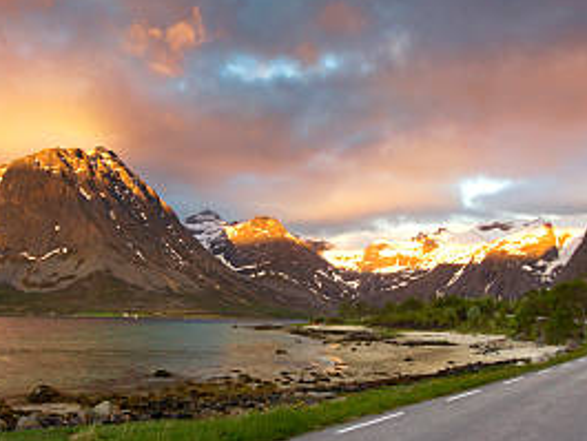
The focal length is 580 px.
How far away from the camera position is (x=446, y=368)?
165ft

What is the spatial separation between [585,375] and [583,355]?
18264mm

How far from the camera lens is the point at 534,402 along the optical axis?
20.5m

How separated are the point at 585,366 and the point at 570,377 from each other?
323 inches

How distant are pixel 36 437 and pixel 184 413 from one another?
425 inches

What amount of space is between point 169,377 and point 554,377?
3148cm

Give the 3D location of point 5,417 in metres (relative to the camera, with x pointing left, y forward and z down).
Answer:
(14.44, 27.56, 9.94)

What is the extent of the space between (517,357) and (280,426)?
52184mm

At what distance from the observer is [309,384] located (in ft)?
141

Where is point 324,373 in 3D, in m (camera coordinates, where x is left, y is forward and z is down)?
(-2.51, 53.51, 14.25)

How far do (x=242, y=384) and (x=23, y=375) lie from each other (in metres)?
19.8

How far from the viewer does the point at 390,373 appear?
51.7 m

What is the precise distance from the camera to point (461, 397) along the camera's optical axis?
21.8m

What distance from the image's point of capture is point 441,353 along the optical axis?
77.0 meters

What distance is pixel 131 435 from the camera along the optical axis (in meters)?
14.2

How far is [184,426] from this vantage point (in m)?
14.7

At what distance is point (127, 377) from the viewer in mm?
49299

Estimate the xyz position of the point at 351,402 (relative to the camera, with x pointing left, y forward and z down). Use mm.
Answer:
(-1763, 19179, 6031)
